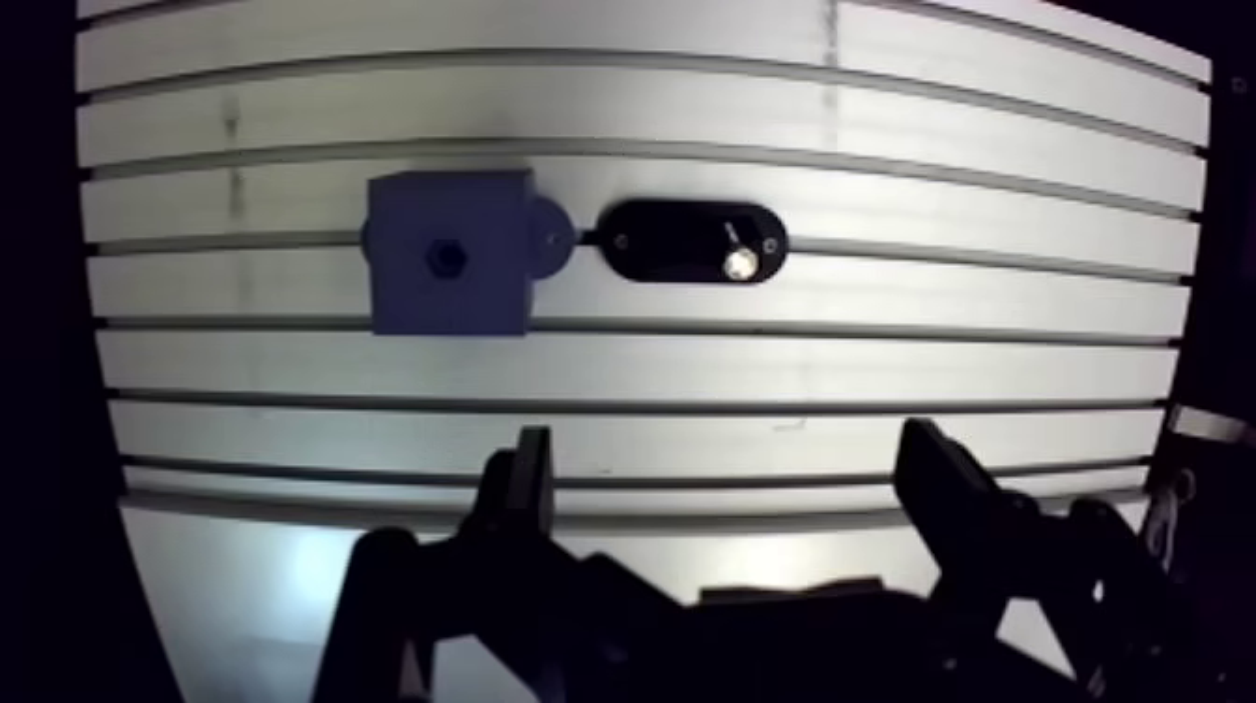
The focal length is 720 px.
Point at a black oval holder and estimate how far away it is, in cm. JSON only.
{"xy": [692, 240], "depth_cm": 38.6}
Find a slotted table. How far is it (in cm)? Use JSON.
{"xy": [785, 374], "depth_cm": 42.3}
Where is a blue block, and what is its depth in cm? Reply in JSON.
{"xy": [449, 253], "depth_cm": 33.2}
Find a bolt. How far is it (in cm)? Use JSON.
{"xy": [742, 260], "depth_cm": 34.8}
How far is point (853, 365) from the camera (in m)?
0.423
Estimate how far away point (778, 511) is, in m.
0.452
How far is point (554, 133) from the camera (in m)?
0.376
